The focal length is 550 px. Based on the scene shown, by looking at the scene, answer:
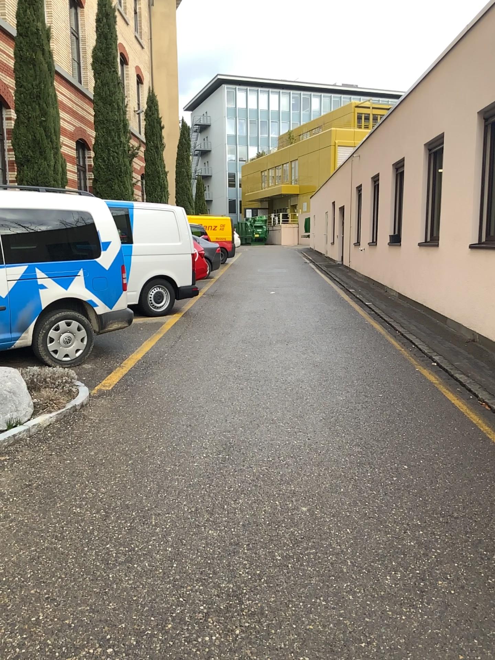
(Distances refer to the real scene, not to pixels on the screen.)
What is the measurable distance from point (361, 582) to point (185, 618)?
780mm

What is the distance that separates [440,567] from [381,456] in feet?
3.98

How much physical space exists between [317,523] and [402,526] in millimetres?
443

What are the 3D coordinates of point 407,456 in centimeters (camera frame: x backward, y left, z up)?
(-372, -109, -91)

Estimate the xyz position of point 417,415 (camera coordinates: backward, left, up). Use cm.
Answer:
(-448, -140, -75)

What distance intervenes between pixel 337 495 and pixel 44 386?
2.54 meters

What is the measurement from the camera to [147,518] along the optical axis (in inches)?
114

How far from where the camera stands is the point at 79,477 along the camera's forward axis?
3.34 metres

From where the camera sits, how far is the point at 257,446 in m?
3.86

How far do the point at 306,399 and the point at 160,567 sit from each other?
8.22ft

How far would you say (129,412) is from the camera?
441 centimetres

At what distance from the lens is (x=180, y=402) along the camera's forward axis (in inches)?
184

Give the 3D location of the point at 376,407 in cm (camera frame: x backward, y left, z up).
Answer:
(-462, -109, -71)

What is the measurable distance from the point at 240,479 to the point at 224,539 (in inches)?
25.6

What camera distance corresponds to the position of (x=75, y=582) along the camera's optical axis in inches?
93.3

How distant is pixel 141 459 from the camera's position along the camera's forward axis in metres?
3.60

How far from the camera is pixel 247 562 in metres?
2.54

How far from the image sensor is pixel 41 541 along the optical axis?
2670mm
